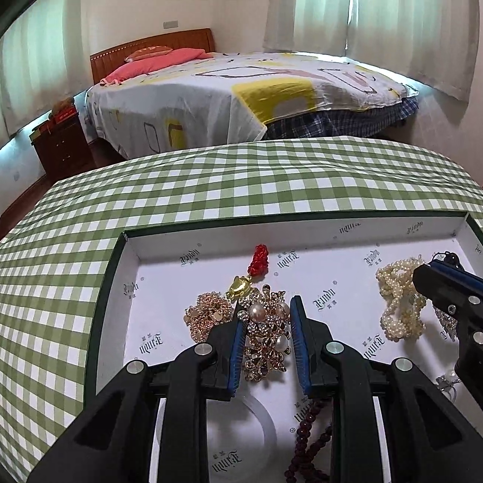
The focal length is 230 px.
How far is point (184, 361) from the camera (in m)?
0.069
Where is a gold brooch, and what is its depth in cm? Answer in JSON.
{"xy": [266, 334], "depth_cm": 10.7}
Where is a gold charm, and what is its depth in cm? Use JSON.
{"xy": [239, 286], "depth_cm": 15.5}
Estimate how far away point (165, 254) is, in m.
0.169
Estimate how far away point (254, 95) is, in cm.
34.2
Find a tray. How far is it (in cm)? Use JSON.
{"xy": [112, 268], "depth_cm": 13.2}
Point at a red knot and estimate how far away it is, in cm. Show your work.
Position in the image: (260, 258)
Opposite edges: (253, 282), (266, 246)
Span in pixels = √((266 - 253)² + (282 - 246)²) = 38 px
Actual span ≈ 2.8 cm
Depth = focal length · actual span / span in pixels = 230 · 2.8 / 38 = 16.9 cm
